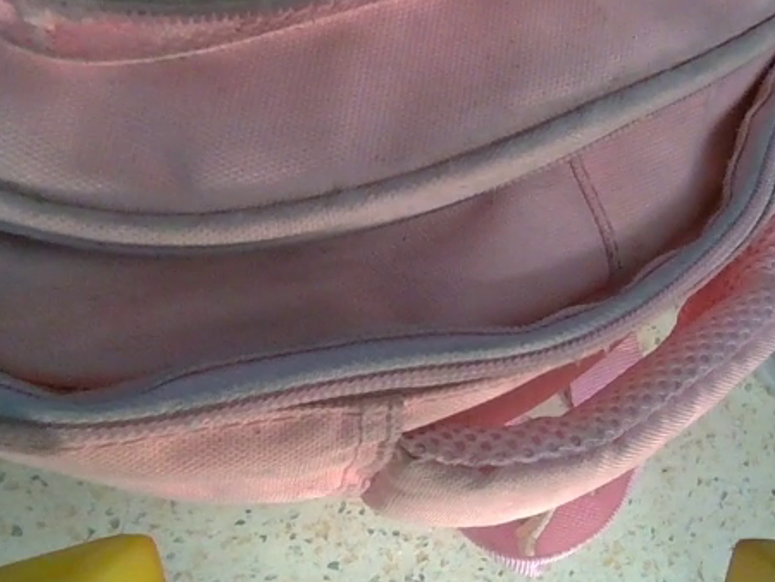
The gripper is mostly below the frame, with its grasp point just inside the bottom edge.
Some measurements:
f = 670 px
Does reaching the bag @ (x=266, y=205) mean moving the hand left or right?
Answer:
Left.
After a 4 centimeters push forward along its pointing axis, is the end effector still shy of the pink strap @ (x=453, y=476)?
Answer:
No.
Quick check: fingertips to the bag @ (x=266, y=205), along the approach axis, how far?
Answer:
Roughly 1.3 inches.
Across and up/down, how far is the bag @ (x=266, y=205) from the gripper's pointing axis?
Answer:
Left by 1.1 inches, up by 1.7 inches.
